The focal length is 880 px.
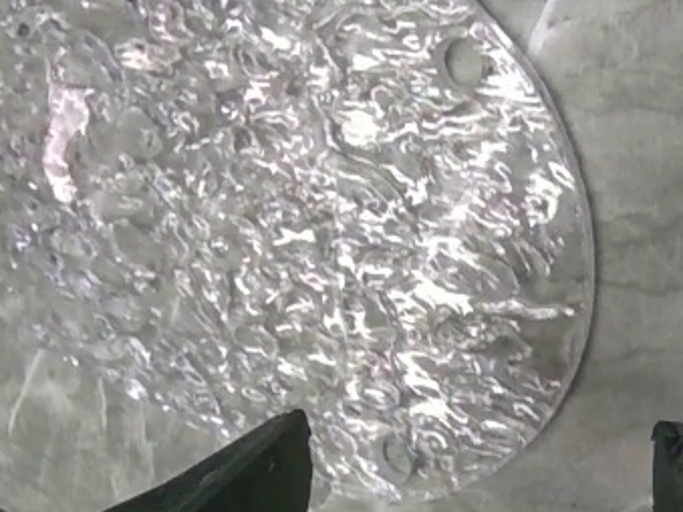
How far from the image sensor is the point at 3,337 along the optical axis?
0.859 ft

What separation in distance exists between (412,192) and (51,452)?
0.495ft

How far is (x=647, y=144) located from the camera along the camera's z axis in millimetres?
141

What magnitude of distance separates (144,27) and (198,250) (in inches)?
1.91

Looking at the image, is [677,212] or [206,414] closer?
[677,212]

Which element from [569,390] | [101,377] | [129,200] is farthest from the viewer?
[101,377]

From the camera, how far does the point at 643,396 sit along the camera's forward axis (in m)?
0.152

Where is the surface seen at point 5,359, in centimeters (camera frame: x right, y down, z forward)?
(-9.2, 3.0, 26.4)

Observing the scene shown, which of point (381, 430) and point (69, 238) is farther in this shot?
point (69, 238)

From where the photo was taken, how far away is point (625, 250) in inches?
5.81

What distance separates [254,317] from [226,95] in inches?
1.91

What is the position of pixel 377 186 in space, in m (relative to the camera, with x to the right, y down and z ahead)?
(0.008, -0.013, 0.174)

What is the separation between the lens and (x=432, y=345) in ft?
0.580

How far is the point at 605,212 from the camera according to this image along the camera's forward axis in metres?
0.148

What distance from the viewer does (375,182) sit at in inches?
6.86

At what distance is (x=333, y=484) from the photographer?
0.670ft

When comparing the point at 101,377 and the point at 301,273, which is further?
the point at 101,377

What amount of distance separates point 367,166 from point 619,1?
2.30 inches

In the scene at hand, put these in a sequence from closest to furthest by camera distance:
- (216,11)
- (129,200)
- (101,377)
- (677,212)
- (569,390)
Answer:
(677,212) → (569,390) → (216,11) → (129,200) → (101,377)

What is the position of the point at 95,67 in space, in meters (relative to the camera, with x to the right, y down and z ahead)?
(-0.053, -0.041, 0.210)

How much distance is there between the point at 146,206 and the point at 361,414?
0.069 meters

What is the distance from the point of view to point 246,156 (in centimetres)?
19.2

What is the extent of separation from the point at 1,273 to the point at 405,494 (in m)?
0.128
